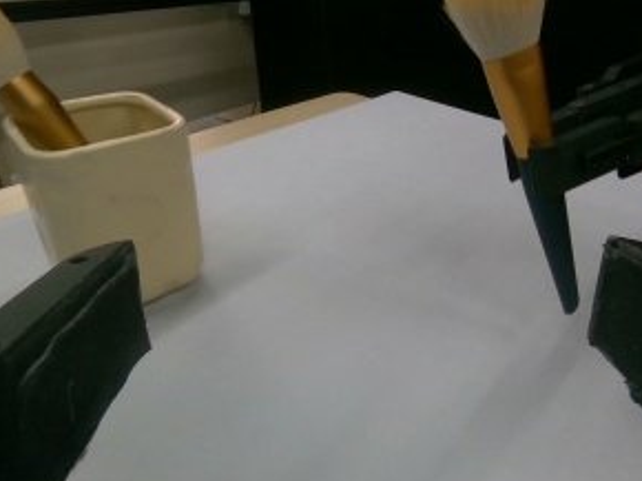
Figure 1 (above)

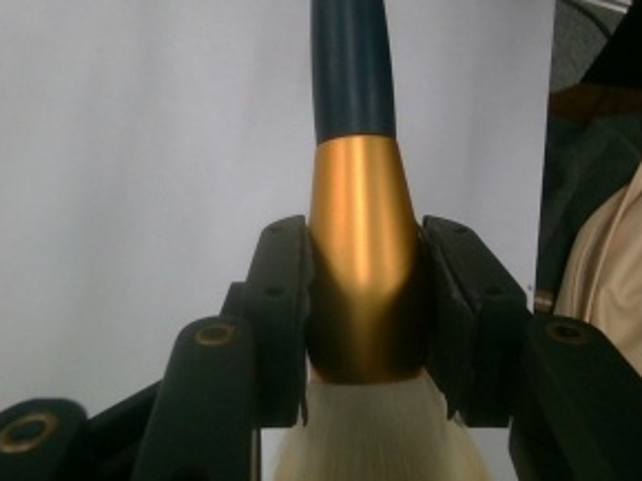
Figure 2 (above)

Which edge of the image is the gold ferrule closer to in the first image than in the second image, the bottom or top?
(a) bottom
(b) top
b
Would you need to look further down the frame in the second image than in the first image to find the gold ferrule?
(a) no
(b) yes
b
